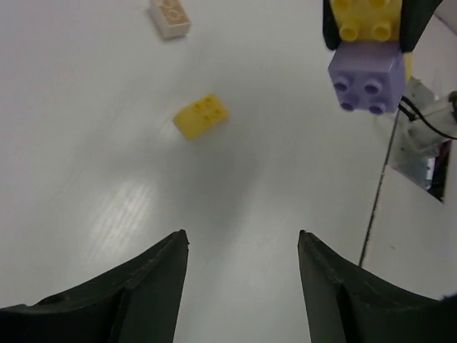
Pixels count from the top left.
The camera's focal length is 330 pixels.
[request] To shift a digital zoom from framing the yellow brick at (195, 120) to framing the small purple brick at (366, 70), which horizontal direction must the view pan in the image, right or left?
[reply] right
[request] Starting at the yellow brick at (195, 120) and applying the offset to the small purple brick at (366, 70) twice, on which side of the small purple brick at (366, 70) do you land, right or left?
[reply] right
